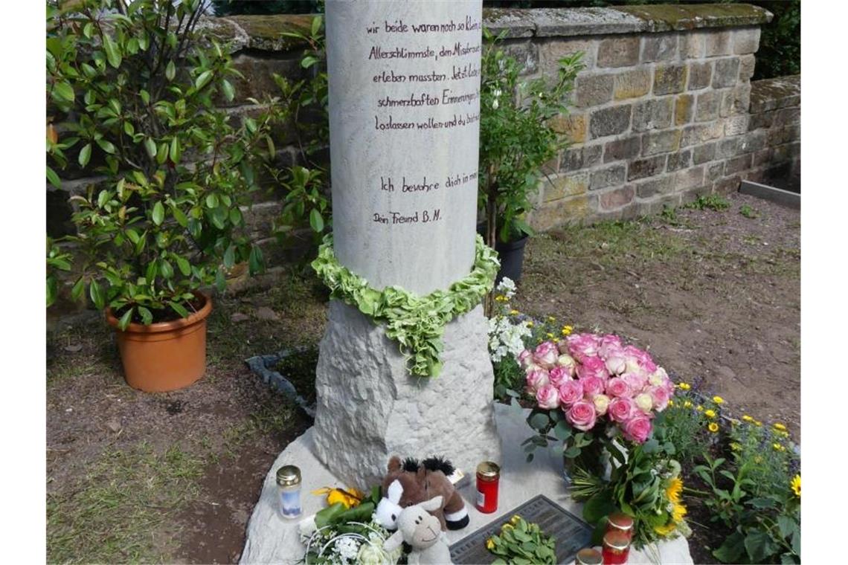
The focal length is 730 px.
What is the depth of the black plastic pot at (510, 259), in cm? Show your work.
Edges: (524, 233), (517, 284)
True size ≈ 33.6 cm
Size in the image = √((524 − 517)² + (284 − 233)²) = 51 px
Depth = focal length × true size ÷ size in the image = 730 × 33.6 ÷ 51 = 480.9 cm
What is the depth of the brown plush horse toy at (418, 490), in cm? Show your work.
Edges: (383, 479), (469, 521)
True size ≈ 31.6 cm
Size in the image = √((469 − 383)² + (521 − 479)²) = 96 px
Depth = focal length × true size ÷ size in the image = 730 × 31.6 ÷ 96 = 240.3 cm
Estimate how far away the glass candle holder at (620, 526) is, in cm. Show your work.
Edges: (607, 520), (634, 529)
True size ≈ 9.0 cm
Size in the image = √((634 − 607)² + (529 − 520)²) = 28 px
Depth = focal length × true size ÷ size in the image = 730 × 9.0 ÷ 28 = 234.6 cm
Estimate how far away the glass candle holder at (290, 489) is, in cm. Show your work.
Edges: (288, 464), (288, 519)
True size ≈ 19.0 cm
Size in the image = 519 − 464 = 55 px
Depth = focal length × true size ÷ size in the image = 730 × 19.0 ÷ 55 = 252.2 cm
